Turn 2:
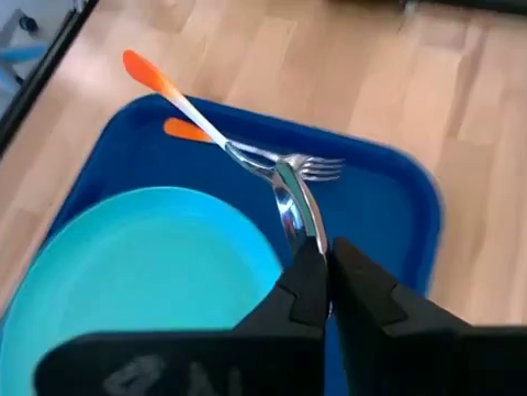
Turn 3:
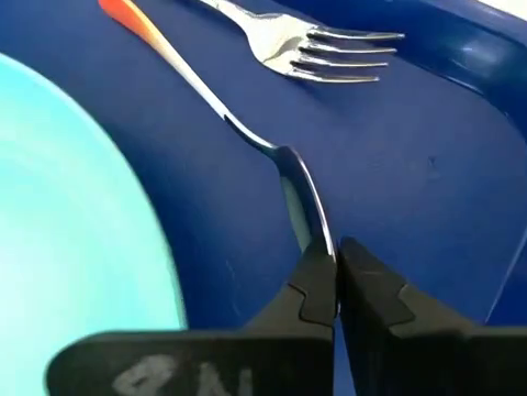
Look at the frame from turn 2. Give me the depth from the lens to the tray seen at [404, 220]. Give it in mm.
323 millimeters

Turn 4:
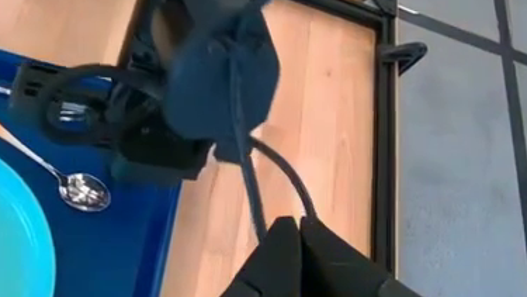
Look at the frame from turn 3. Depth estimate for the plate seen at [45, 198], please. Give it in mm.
146 millimeters

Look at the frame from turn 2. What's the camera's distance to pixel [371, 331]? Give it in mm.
66 millimeters

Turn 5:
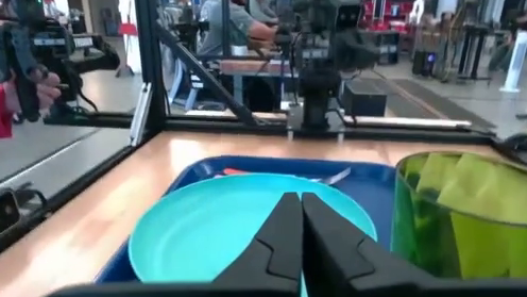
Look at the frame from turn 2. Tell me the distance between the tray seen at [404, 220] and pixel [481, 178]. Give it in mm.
86 millimeters

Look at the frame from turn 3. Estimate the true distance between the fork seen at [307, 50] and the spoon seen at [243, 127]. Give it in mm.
41 millimeters

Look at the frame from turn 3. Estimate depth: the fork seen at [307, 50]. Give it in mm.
145 millimeters

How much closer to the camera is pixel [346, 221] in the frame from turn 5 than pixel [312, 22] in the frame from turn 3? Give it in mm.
67 millimeters

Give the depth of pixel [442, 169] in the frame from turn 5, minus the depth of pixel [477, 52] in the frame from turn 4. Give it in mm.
-1692 millimeters

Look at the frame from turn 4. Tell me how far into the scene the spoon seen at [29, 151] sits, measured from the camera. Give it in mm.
422 millimeters

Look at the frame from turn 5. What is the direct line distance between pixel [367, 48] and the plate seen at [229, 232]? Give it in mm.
347 millimeters

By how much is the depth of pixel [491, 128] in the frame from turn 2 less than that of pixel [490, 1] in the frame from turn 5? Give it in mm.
4439 millimeters

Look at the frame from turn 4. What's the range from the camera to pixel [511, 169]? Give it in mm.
1733 millimeters

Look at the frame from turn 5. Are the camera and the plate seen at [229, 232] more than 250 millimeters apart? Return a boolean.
True

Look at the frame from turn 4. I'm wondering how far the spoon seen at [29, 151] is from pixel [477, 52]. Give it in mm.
1889 millimeters

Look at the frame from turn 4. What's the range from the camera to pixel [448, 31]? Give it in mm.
1898 millimeters

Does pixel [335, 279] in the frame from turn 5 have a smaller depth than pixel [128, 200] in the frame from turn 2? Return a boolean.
True

